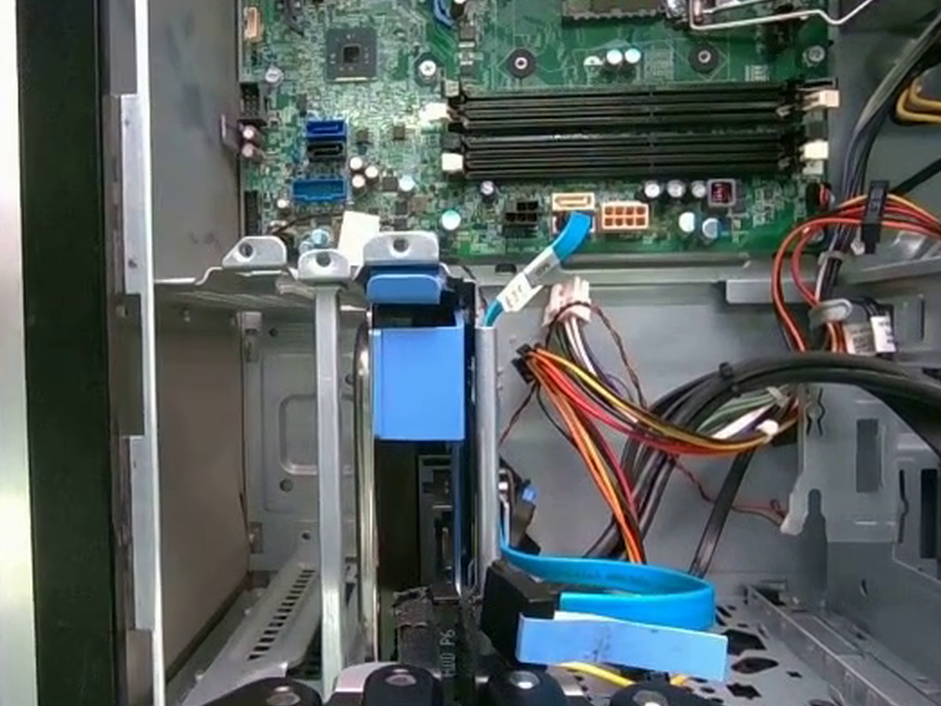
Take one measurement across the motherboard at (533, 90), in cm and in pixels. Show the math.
Actual span: about 23.2 cm
Edge pixels: (241, 90), (813, 90)
Span in the image = 813 - 241 = 572 px
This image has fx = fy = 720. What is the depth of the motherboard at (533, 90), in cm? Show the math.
Distance = focal length * actual span / span in the image = 720 * 23.2 / 572 = 29.2 cm
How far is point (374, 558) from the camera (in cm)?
17.2
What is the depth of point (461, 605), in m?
0.162
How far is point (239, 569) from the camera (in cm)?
30.0
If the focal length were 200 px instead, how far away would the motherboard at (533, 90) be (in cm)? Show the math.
Distance = focal length * actual span / span in the image = 200 * 23.2 / 572 = 8.1 cm
